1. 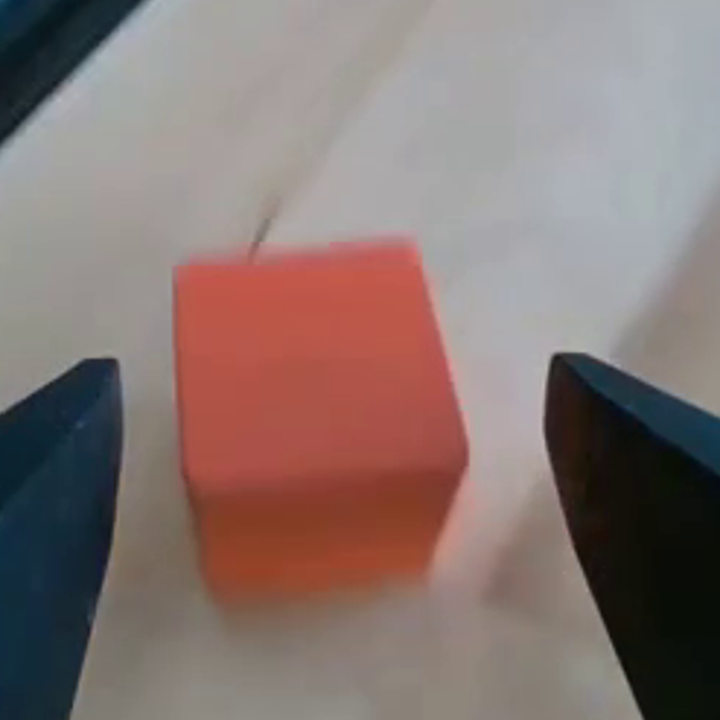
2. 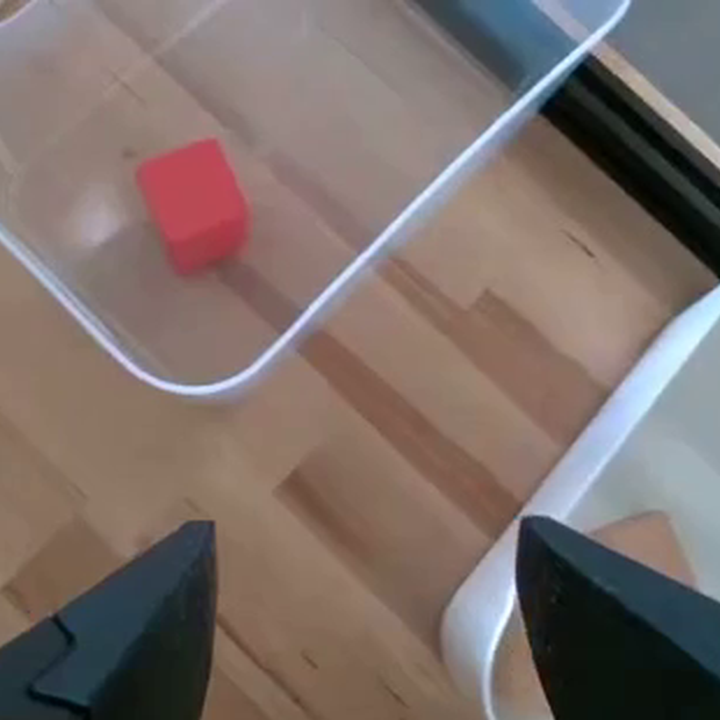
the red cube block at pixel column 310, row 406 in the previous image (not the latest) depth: 9.6 centimeters
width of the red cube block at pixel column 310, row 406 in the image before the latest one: 2.8 centimeters
